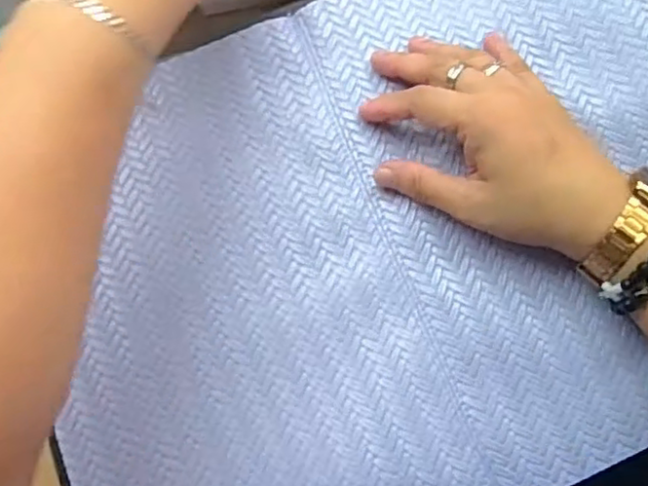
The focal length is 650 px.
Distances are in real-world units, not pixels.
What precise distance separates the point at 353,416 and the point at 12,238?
18.2 cm

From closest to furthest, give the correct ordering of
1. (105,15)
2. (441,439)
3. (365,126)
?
(105,15) < (441,439) < (365,126)

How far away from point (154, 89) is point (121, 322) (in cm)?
13.7

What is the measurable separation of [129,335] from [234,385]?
64mm

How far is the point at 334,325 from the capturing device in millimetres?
354

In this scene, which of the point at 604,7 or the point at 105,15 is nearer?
the point at 105,15

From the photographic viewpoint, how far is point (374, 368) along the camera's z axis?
1.135ft

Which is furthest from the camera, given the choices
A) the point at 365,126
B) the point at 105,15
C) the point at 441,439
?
the point at 365,126

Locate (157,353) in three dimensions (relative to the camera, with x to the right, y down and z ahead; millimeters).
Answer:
(-87, 59, 365)

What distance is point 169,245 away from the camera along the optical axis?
1.239 feet

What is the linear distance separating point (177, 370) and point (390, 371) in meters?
0.113

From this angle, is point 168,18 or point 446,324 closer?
point 168,18

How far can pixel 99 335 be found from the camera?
37.1cm

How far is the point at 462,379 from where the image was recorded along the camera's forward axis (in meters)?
0.338

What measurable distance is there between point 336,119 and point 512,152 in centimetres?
11.1

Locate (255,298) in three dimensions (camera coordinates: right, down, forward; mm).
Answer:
(-35, 31, 363)

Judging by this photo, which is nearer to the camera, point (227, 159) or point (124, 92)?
point (124, 92)

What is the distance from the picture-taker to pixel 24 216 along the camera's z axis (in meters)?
0.250

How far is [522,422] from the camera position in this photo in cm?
33.2

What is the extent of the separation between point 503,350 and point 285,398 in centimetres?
11.9

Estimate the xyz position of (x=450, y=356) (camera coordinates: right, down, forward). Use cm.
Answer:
(6.9, 6.2, 34.1)

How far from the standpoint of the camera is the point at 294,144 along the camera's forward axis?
0.380 metres

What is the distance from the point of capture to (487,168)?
319mm
